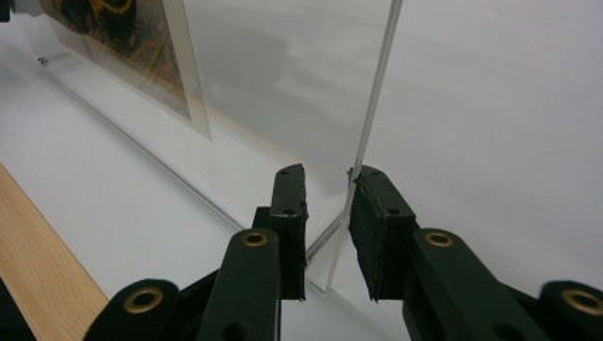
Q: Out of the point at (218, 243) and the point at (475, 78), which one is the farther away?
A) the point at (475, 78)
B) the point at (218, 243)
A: A) the point at (475, 78)
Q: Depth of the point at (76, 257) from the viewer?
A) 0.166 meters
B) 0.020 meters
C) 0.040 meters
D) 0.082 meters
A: A) 0.166 meters
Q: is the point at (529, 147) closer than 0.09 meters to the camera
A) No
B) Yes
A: A) No
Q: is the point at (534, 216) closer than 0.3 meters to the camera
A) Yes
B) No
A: A) Yes
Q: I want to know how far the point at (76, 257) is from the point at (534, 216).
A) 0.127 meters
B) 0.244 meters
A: B) 0.244 meters
